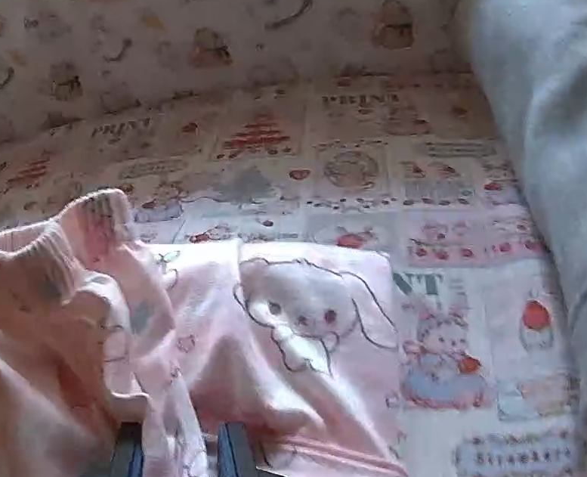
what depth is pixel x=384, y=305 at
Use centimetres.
15.0

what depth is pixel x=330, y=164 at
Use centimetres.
24.1

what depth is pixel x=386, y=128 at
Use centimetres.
26.3

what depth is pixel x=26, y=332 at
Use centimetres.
11.2

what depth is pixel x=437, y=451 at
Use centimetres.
12.1

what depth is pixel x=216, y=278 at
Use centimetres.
14.8

